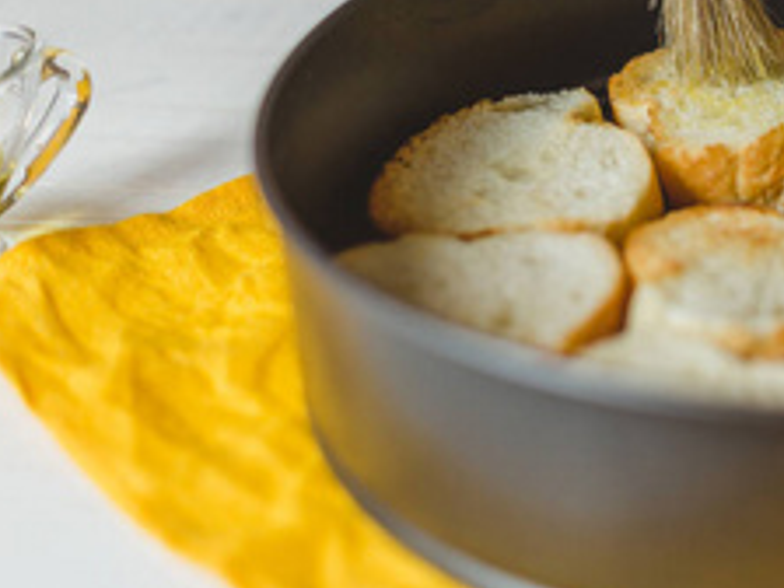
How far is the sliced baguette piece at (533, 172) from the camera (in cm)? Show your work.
Edges: (370, 192), (662, 196)
True size ≈ 6.5 cm
Apparent size = √((662 - 370)² + (196 - 192)²) = 292 px
Focal length ≈ 2920 px
Distance = focal length × true size / apparent size = 2920 × 6.5 / 292 = 65.0 cm
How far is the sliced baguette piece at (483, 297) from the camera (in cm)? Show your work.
Edges: (342, 268), (627, 281)
True size ≈ 5.9 cm
Apparent size = √((627 - 342)² + (281 - 268)²) = 285 px
Distance = focal length × true size / apparent size = 2920 × 5.9 / 285 = 60.4 cm
